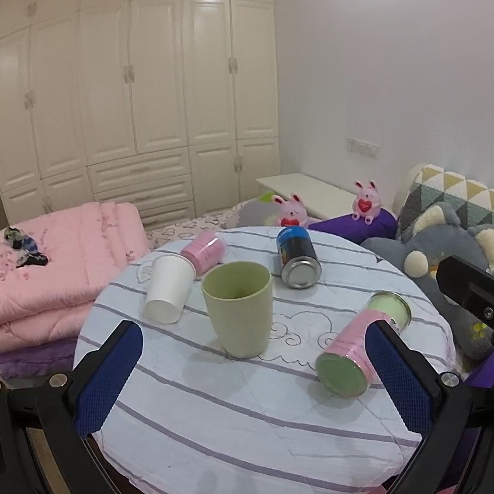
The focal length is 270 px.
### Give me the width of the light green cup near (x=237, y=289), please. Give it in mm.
The real width of the light green cup near (x=237, y=289) is roughly 70 millimetres.

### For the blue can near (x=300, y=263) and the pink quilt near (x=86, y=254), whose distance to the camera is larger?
Of the blue can near (x=300, y=263) and the pink quilt near (x=86, y=254), the more remote from the camera is the pink quilt.

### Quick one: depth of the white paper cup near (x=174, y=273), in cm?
The estimated depth of the white paper cup near (x=174, y=273) from the camera is 37.9 centimetres.

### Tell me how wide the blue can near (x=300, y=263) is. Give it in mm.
The true width of the blue can near (x=300, y=263) is 56 millimetres.

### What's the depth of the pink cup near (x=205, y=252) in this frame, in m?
The range from the camera to the pink cup near (x=205, y=252) is 0.459 metres.

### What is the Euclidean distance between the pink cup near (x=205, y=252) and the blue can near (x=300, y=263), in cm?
Between the pink cup near (x=205, y=252) and the blue can near (x=300, y=263), the distance is 16.3 centimetres.

